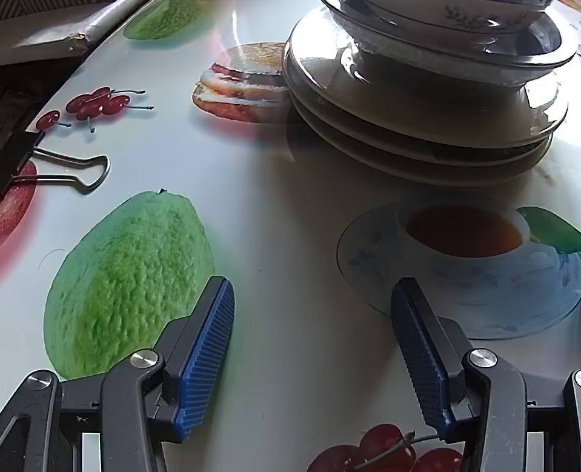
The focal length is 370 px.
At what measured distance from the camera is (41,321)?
4.91 inches

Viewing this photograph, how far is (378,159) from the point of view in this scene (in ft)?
0.471

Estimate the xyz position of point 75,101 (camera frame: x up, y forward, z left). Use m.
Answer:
(0.082, 0.200, 0.141)

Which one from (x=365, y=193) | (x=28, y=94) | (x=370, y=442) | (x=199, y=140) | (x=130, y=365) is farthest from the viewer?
(x=28, y=94)

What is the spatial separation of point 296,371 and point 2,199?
17.8 cm

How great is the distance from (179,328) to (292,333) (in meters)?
0.042

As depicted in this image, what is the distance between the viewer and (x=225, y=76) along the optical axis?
0.667 ft

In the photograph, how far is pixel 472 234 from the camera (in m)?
0.139

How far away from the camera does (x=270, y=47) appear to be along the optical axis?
219mm

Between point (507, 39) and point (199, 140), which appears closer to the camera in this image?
point (507, 39)

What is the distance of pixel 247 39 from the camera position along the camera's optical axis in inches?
8.88

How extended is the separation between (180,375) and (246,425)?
1.67 inches

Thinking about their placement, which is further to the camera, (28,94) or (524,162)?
(28,94)

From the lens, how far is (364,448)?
10.1 centimetres

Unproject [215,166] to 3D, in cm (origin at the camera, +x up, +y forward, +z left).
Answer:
(3.1, 16.4, 3.4)

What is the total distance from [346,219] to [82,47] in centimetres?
29.7

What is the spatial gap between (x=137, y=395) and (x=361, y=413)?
2.73 inches

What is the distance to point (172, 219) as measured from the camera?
0.493 ft

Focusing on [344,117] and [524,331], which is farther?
[344,117]

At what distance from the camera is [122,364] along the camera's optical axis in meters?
0.078

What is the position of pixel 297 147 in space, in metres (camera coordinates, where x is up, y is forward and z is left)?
(0.041, 0.168, -0.003)

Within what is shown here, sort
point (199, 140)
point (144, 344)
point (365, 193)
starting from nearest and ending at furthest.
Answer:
point (144, 344)
point (365, 193)
point (199, 140)

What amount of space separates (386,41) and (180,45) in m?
0.169
